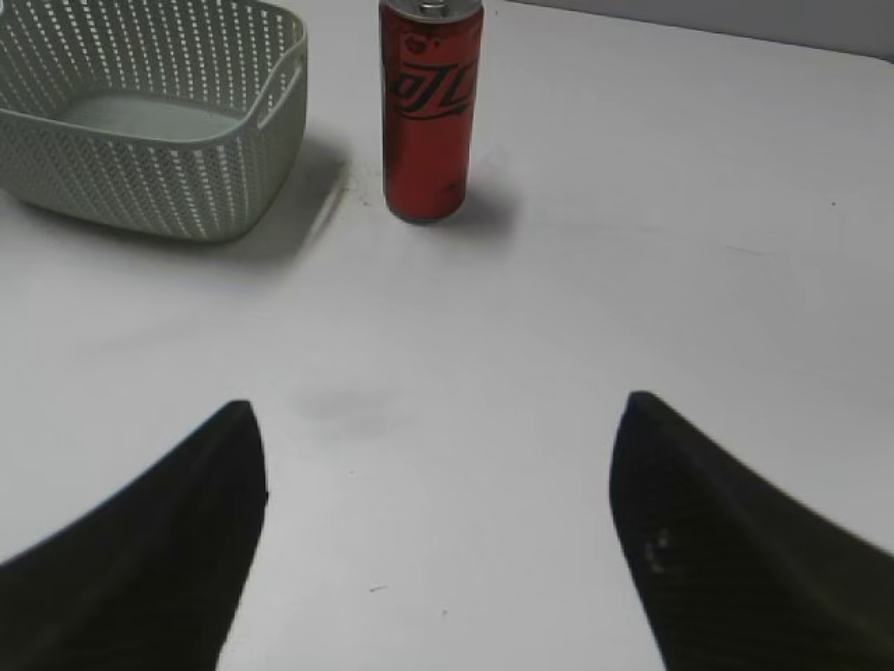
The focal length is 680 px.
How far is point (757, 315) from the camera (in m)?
0.410
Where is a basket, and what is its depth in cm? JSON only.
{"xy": [154, 115], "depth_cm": 49.4}
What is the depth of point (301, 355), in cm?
37.5
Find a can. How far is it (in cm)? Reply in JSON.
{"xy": [429, 35], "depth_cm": 34.5}
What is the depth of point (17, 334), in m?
0.375
